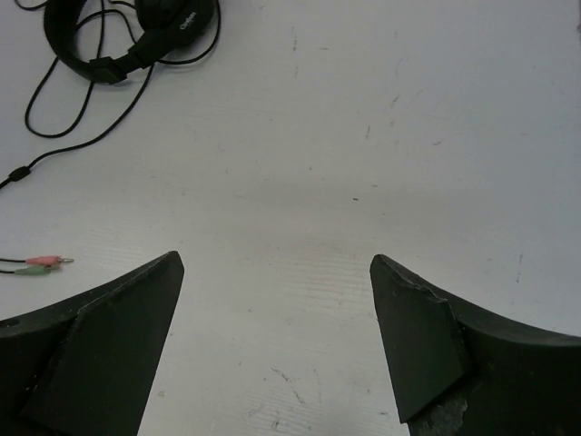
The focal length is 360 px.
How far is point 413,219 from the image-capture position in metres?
0.304

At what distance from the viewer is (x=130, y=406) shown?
0.338 feet

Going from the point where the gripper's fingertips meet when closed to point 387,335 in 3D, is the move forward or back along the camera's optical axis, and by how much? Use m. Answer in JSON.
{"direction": "back", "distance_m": 0.021}

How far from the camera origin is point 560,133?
0.305 meters

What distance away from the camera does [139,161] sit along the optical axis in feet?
1.202

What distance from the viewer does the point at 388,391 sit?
269 mm

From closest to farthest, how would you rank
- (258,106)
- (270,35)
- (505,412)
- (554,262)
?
1. (505,412)
2. (554,262)
3. (258,106)
4. (270,35)

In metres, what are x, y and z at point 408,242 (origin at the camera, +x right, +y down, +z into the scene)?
(0.099, 0.016, 0.299)

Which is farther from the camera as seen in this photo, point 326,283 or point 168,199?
point 168,199

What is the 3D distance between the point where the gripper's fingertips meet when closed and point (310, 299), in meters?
0.158

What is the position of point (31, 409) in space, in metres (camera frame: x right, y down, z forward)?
(-0.049, 0.035, 0.066)

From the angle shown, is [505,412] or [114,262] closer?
[505,412]

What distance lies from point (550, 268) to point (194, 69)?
1.276 ft

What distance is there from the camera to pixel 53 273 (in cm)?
34.4

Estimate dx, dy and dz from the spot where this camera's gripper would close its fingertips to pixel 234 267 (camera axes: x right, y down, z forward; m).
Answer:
(-0.044, 0.023, 0.168)

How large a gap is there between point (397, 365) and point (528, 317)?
0.692 feet

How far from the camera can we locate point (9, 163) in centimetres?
39.3

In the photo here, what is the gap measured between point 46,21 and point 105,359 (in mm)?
472

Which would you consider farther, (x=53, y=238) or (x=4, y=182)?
(x=4, y=182)

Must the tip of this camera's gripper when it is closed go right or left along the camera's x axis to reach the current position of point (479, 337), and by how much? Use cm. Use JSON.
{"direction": "right", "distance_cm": 4.3}

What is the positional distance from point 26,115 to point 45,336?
45.4cm

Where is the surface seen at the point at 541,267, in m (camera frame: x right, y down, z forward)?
(0.197, 0.035, 0.277)

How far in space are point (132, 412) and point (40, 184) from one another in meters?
0.366

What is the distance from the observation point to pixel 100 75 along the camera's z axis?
0.380 meters

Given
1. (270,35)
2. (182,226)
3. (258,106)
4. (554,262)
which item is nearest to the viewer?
(554,262)

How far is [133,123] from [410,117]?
0.287m

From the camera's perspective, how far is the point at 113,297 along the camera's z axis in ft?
0.310
